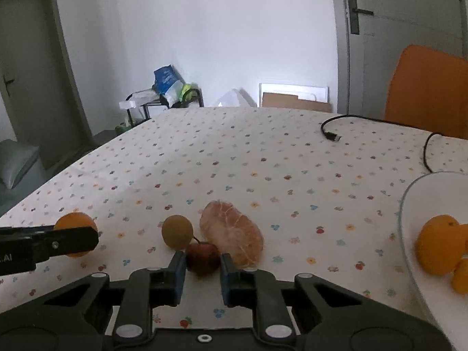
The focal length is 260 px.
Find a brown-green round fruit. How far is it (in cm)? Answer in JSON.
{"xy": [176, 231], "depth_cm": 18.8}
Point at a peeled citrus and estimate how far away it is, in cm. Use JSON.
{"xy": [231, 234], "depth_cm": 17.5}
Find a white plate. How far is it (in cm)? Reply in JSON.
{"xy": [408, 210], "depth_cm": 13.5}
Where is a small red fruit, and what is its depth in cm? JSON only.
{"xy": [201, 258], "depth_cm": 16.1}
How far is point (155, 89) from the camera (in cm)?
178.2
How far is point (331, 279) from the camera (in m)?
0.147
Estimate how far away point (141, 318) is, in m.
0.063
